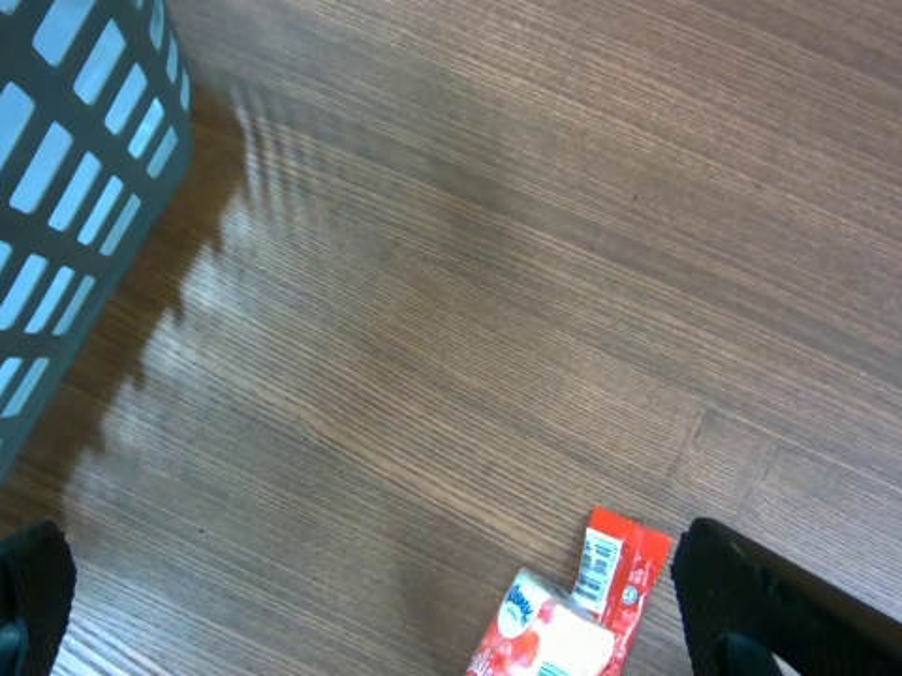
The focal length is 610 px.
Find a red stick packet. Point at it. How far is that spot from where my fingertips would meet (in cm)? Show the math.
Where the fingertips would meet: at (371, 555), depth ≈ 9.5 cm
Red stick packet: at (624, 556), depth ≈ 27.0 cm
Forward = object depth - fingertip depth = 27.0 - 9.5 = 17.5 cm
Right of the fingertips ≈ 11.1 cm
Down from the fingertips ≈ 6.3 cm
Total distance = √(forward² + right² + down²) = √(17.5² + 11.1² + 6.3²) = 21.7 cm
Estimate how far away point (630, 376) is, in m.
0.284
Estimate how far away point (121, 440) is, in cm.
28.4
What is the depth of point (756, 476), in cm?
27.9
